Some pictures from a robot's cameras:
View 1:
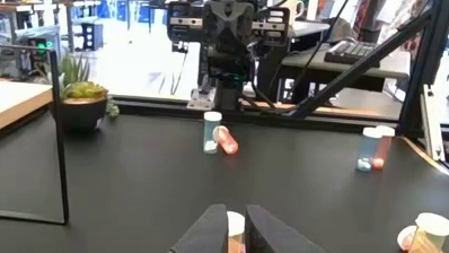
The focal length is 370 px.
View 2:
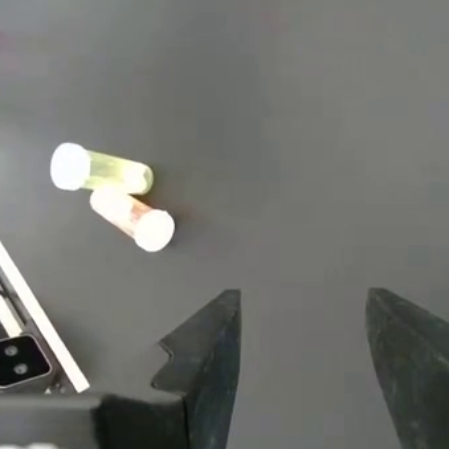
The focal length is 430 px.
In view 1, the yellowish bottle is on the right.
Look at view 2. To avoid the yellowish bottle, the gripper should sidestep right.
